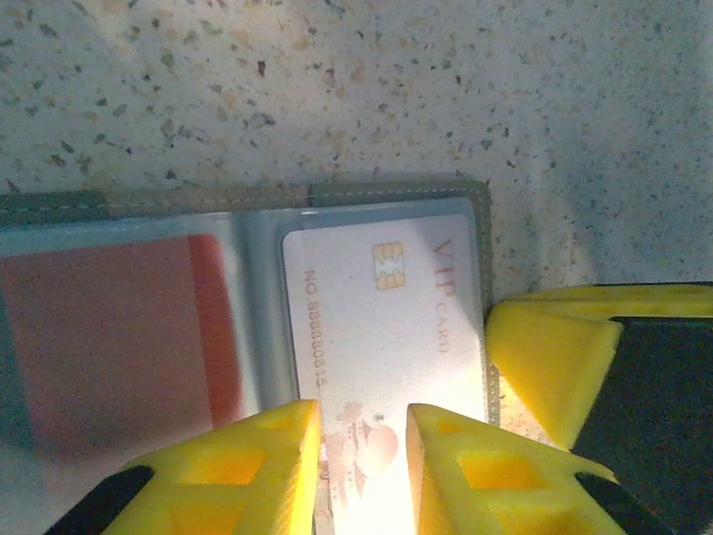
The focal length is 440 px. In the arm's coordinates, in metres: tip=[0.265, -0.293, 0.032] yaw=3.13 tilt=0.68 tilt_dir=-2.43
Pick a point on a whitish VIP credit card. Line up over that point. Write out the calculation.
Whitish VIP credit card: at (384, 294)
Where the gripper would land: (327, 402)
Error right in the image ≈ 0.017 m
Error up in the image ≈ 0.026 m
Image right, in the arm's axes = (cos(yaw), sin(yaw)) = (cos(3.13), sin(3.13)) = (-1.000, 0.012)
Image up, in the arm's axes = (-sin(yaw), cos(yaw)) = (-0.012, -1.000)
Move = error right × image right + error up × image up = 0.017 × (-1.000, 0.012) + 0.026 × (-0.012, -1.000) = (-0.017, -0.026) m
New position = tip + move = (0.265, -0.293) + (-0.017, -0.026) = (0.248, -0.319) m
Distance to move = √((-0.017)² + (-0.026)²) = 0.031 m
Already lined up (within 0.02 m)? 0.031 ≥ 0.02, so no
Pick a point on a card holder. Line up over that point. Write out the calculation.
Card holder: at (129, 284)
Where the gripper would land: (327, 402)
Error right in the image ≈ -0.042 m
Error up in the image ≈ 0.031 m
Image right, in the arm's axes = (cos(yaw), sin(yaw)) = (cos(3.13), sin(3.13)) = (-1.000, 0.012)
Image up, in the arm's axes = (-sin(yaw), cos(yaw)) = (-0.012, -1.000)
Move = error right × image right + error up × image up = -0.042 × (-1.000, 0.012) + 0.031 × (-0.012, -1.000) = (0.042, -0.032) m
New position = tip + move = (0.265, -0.293) + (0.042, -0.032) = (0.307, -0.325) m
Distance to move = √(0.042² + (-0.032)²) = 0.053 m
Already lined up (within 0.02 m)? 0.053 ≥ 0.02, so no
